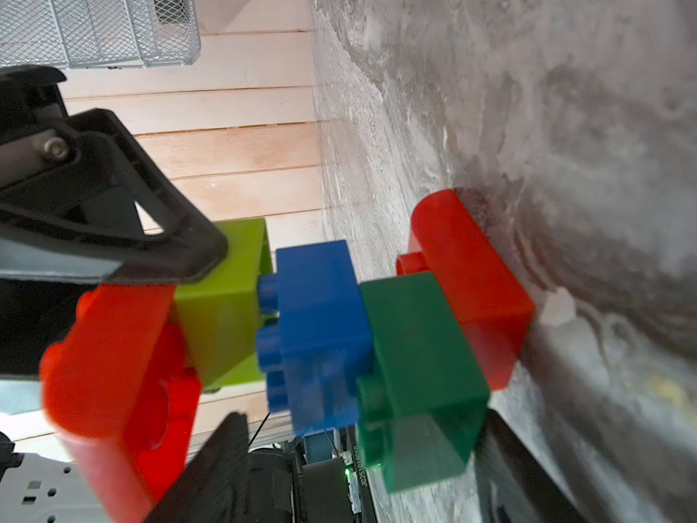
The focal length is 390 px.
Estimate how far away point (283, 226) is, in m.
0.636
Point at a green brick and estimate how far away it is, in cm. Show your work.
Pixel: (423, 396)
Edges: (358, 381), (486, 383)
Size in the image = √((486 − 358)² + (383 − 381)²) = 128 px
Actual size ≈ 2.5 cm
Depth = focal length × actual size ÷ size in the image = 390 × 2.5 ÷ 128 = 7.6 cm
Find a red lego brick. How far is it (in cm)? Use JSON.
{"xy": [450, 248], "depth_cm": 10.3}
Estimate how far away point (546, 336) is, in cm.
8.7
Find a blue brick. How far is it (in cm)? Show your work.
Pixel: (317, 345)
Edges: (257, 349), (369, 326)
Size in the image = √((369 − 257)² + (349 − 326)²) = 114 px
Actual size ≈ 2.3 cm
Depth = focal length × actual size ÷ size in the image = 390 × 2.3 ÷ 114 = 7.9 cm
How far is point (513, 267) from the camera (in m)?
0.096
